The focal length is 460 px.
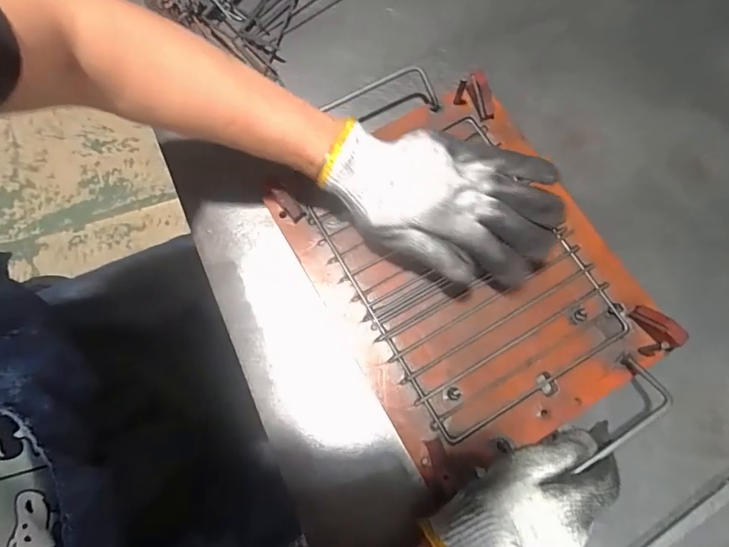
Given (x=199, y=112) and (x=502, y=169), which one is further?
(x=502, y=169)

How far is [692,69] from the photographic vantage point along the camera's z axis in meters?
0.494

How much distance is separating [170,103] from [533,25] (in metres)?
0.406

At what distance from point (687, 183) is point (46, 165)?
139.5cm

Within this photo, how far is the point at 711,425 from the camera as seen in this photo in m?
0.384

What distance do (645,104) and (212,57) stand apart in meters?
0.432

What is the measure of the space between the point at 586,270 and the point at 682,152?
0.181 metres

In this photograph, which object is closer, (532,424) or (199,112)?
(199,112)

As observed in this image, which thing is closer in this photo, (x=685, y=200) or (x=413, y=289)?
(x=413, y=289)

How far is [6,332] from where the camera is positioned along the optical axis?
22.8cm

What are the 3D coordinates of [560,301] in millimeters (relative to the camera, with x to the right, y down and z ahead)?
(170, 24, 400)

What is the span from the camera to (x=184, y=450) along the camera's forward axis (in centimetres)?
42.4

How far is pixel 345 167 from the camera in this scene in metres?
0.349

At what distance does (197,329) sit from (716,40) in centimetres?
66.6

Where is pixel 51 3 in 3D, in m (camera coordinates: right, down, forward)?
(-0.170, -0.147, 0.248)

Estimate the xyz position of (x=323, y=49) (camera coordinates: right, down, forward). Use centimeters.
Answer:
(-4.3, -23.7, 48.4)

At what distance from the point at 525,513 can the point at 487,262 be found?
177mm

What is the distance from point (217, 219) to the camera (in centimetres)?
43.3

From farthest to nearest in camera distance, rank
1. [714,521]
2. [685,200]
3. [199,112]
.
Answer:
1. [685,200]
2. [714,521]
3. [199,112]

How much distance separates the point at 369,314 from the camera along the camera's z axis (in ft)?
1.301

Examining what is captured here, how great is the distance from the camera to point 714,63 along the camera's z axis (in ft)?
1.642

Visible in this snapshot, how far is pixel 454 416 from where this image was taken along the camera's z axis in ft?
1.225

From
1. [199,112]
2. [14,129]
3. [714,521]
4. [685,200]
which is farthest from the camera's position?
[14,129]
